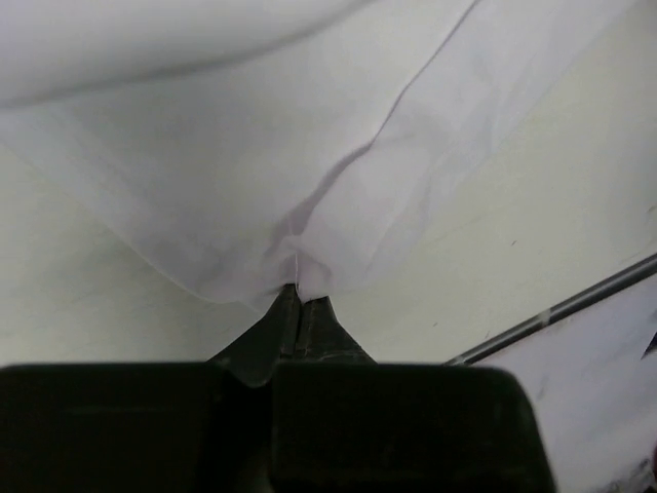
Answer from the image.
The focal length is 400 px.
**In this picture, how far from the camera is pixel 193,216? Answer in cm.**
Somewhere near 14.3 cm.

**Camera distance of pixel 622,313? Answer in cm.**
The camera is 28.6 cm from pixel 622,313.

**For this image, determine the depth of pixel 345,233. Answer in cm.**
Roughly 17.0 cm from the viewpoint.

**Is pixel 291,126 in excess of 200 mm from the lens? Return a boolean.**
false

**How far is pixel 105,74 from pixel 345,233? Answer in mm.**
Around 101 mm, point to point.

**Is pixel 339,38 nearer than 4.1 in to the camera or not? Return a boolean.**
false

